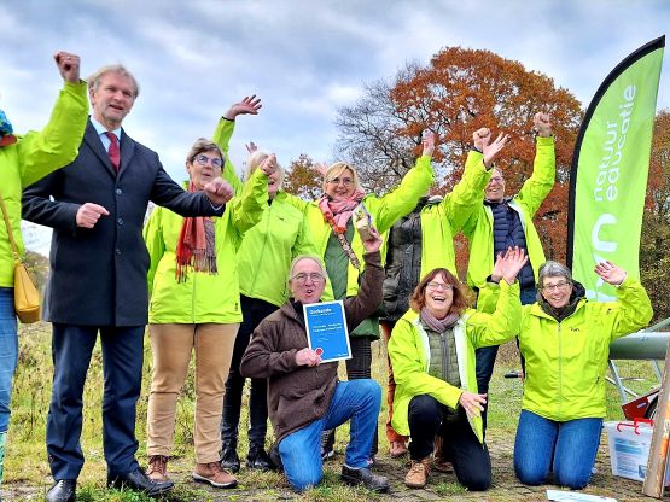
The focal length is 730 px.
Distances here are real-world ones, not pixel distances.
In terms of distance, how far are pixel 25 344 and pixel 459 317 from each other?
241 inches

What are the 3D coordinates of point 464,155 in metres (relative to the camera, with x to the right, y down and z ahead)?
(4.18, -3.10, 23.46)

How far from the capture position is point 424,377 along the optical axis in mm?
4414

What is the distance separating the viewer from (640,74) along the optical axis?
22.7 ft

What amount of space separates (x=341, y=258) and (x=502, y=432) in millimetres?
2717

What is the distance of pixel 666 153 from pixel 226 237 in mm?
26121

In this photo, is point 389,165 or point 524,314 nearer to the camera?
point 524,314

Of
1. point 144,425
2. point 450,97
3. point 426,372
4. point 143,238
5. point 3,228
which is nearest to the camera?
point 3,228

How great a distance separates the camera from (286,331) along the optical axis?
439 centimetres

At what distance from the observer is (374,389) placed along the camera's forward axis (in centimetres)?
444

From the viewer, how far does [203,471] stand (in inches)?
171

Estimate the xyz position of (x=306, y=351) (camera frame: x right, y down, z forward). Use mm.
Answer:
(-166, 584, 4239)

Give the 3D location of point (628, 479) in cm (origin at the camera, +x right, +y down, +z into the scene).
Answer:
(194, 152, 478)

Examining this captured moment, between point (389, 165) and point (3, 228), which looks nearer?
point (3, 228)

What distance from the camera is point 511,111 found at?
81.0 ft

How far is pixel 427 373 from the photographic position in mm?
4502

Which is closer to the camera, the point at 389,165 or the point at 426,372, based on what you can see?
the point at 426,372

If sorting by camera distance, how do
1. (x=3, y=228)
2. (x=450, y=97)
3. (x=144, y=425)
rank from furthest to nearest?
(x=450, y=97) > (x=144, y=425) > (x=3, y=228)

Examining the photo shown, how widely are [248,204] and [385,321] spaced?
152 centimetres

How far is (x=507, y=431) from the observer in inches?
266

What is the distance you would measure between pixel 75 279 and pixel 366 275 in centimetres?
171

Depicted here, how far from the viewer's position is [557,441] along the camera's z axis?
4653mm

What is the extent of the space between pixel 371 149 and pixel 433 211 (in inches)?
874
